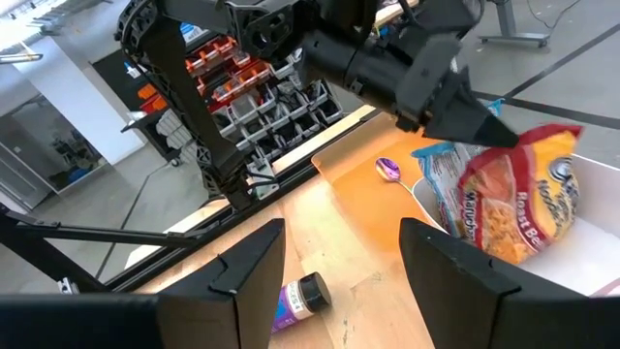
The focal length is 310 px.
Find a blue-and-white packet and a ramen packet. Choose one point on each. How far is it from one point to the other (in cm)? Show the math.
Blue-and-white packet: pixel (448, 189), depth ~ 33.2 cm
Ramen packet: pixel (512, 198), depth ~ 28.0 cm
Gap in the image plane ~ 3.6 cm
Depth gap = 33.2 - 28.0 = 5.2 cm
Distance = sqrt(gap in the image plane**2 + depth gap**2) = sqrt(3.6**2 + 5.2**2) = 6.3 cm
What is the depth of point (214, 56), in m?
2.028
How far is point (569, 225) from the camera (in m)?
0.296
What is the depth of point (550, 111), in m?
1.780
